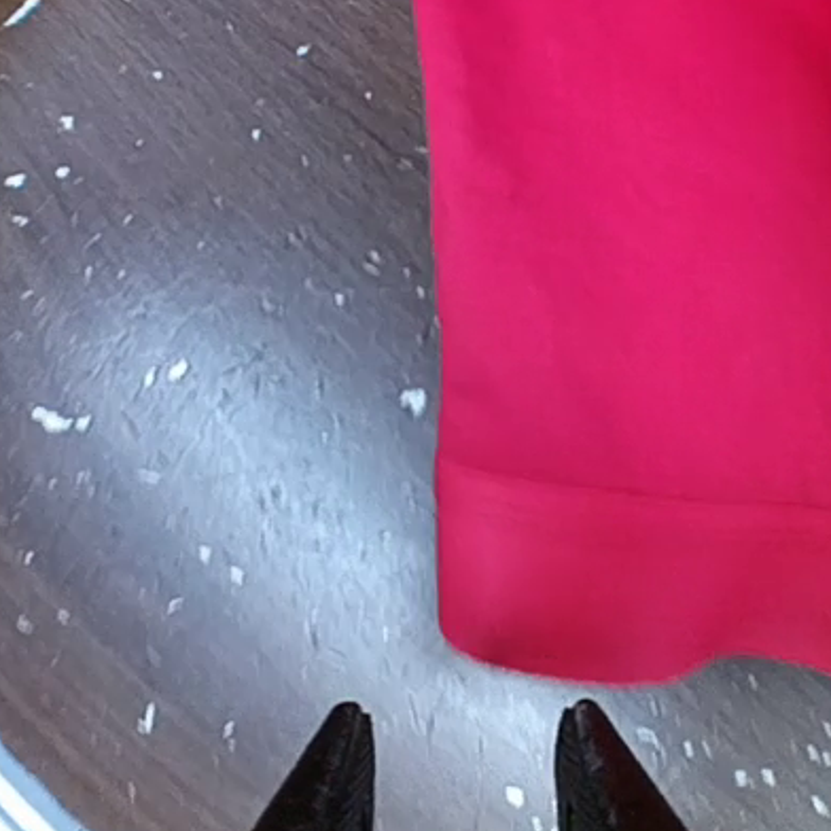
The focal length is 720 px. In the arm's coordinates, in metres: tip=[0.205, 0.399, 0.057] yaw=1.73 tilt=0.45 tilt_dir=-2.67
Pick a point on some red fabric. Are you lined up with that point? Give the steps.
Red fabric: pixel (774, 104)
Going straight down, the gripper lands at: (494, 633)
Offset right in the picture ≈ 0.058 m
Offset up in the picture ≈ 0.102 m
Picture right, in the arm's axes = (cos(yaw), sin(yaw)) = (cos(1.73), sin(1.73)) = (-0.159, 0.987)
Picture up, in the arm's axes = (-sin(yaw), cos(yaw)) = (-0.987, -0.159)
Move = offset right × picture right + offset up × picture up = 0.058 × (-0.159, 0.987) + 0.102 × (-0.987, -0.159) = (-0.110, 0.041) m
Goal = tip + move = (0.205, 0.399) + (-0.110, 0.041) = (0.095, 0.440) m
Distance to move = √((-0.110)² + 0.041²) = 0.117 m
Lined up (within 0.02 m)? 0.117 ≥ 0.02, so no
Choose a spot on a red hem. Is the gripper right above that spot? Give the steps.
Red hem: pixel (586, 586)
Going straight down, the gripper lands at: (494, 633)
Offset right in the picture ≈ 0.018 m
Offset up in the picture ≈ 0.010 m
Picture right, in the arm's axes = (cos(yaw), sin(yaw)) = (cos(1.73), sin(1.73)) = (-0.159, 0.987)
Picture up, in the arm's axes = (-sin(yaw), cos(yaw)) = (-0.987, -0.159)
Move = offset right × picture right + offset up × picture up = 0.018 × (-0.159, 0.987) + 0.010 × (-0.987, -0.159) = (-0.013, 0.016) m
Goal = tip + move = (0.205, 0.399) + (-0.013, 0.016) = (0.192, 0.415) m
Distance to move = √((-0.013)² + 0.016²) = 0.021 m
Lined up (within 0.02 m)? 0.021 ≥ 0.02, so no
